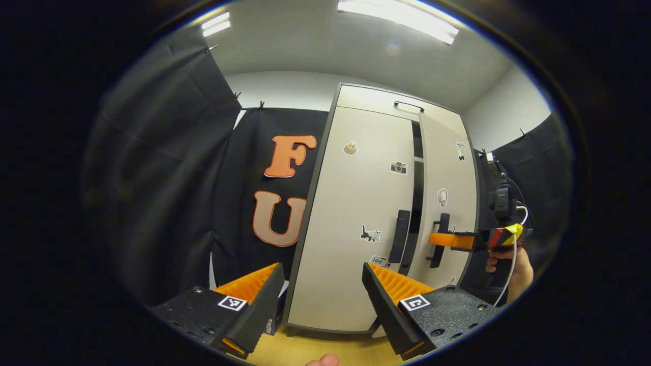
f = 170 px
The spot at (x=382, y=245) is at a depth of 0.349 meters.
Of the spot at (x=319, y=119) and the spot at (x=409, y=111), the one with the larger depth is the spot at (x=319, y=119).
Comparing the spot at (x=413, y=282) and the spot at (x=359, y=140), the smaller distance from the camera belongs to the spot at (x=413, y=282).
